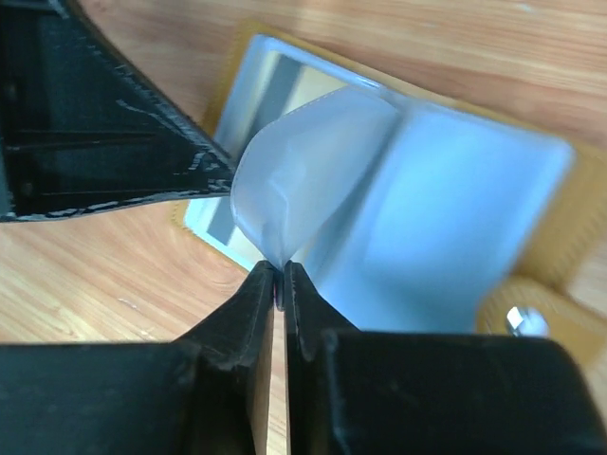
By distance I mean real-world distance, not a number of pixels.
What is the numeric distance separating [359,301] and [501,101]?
0.302ft

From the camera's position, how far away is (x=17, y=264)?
10.01 inches

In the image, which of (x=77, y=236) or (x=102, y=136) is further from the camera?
(x=77, y=236)

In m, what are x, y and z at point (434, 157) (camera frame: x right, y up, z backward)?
(0.049, 0.026, -0.154)

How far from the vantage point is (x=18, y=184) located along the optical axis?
0.388ft

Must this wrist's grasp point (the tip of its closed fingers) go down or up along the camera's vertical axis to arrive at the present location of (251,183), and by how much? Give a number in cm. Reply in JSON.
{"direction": "up", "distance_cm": 3.4}

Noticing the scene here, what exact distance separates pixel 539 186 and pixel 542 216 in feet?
0.035

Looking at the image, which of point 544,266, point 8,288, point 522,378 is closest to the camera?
point 522,378

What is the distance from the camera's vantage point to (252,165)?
0.157 metres

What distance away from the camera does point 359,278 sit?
169mm

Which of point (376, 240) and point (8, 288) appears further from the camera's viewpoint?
point (8, 288)

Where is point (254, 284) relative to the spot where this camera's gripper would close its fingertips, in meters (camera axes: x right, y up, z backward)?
(0.001, 0.001, 0.031)

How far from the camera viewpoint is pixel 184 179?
0.496 ft

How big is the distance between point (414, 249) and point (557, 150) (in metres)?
0.058

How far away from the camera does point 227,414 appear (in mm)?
56

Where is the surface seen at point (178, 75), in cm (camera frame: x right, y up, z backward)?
(-6.3, 7.6, -19.9)

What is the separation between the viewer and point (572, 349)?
141 mm

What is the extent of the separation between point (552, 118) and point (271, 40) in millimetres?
115

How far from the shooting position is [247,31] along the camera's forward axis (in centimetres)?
18.5

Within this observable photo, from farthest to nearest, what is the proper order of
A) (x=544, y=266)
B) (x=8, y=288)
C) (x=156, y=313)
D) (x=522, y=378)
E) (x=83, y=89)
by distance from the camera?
(x=8, y=288), (x=156, y=313), (x=544, y=266), (x=83, y=89), (x=522, y=378)

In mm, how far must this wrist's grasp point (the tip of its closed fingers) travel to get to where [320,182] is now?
40

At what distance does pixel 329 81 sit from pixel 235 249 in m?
0.085

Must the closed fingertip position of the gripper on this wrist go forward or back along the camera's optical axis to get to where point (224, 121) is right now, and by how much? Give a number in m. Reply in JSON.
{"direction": "forward", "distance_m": 0.040}

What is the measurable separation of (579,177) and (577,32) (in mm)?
49

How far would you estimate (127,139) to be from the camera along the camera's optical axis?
5.31 inches

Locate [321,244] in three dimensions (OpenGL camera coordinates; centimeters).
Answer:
(0.7, -0.7, -17.3)
